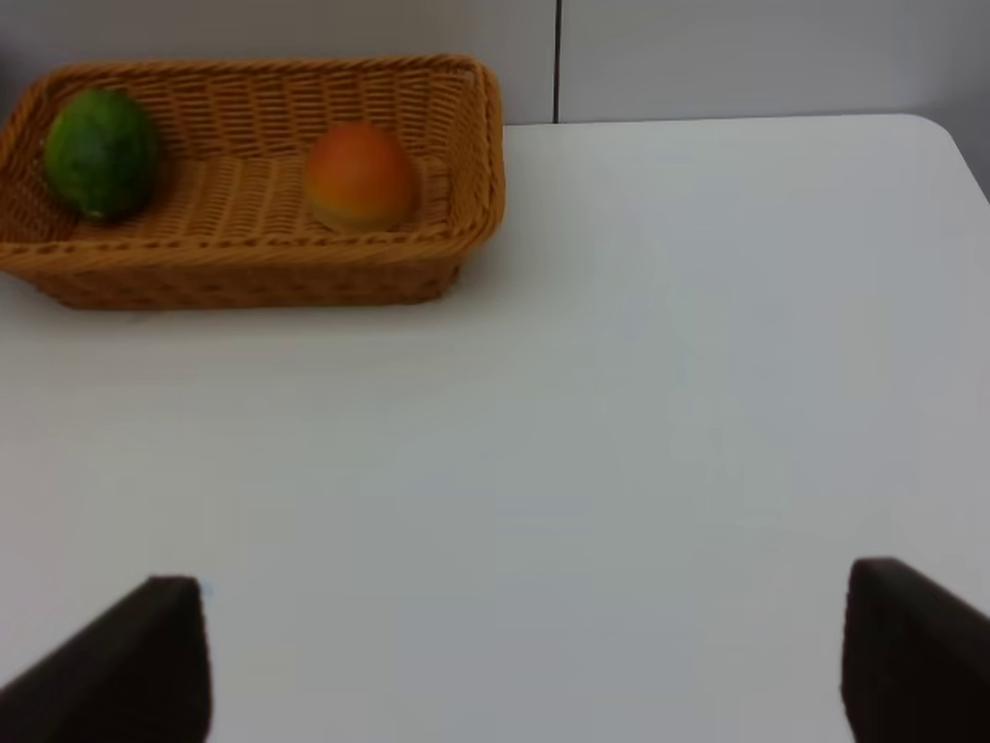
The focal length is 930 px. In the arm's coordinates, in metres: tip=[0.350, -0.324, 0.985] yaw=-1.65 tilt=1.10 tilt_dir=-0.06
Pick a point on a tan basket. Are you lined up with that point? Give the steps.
Tan basket: at (235, 262)
Spot straight below the gripper: below the image
Error right in the image ≈ -0.144 m
Error up in the image ≈ 0.306 m
Image right, in the arm's axes = (cos(yaw), sin(yaw)) = (cos(-1.65), sin(-1.65)) = (-0.079, -0.997)
Image up, in the arm's axes = (-sin(yaw), cos(yaw)) = (0.997, -0.079)
Move = error right * image right + error up * image up = -0.144 * (-0.079, -0.997) + 0.306 * (0.997, -0.079) = (0.316, 0.119) m
Target = tip + move = (0.350, -0.324) + (0.316, 0.119) = (0.666, -0.205) m
Distance to move = sqrt(0.316^2 + 0.119^2) = 0.338 m
Lined up (within 0.02 m)? 0.338 >= 0.02, so no
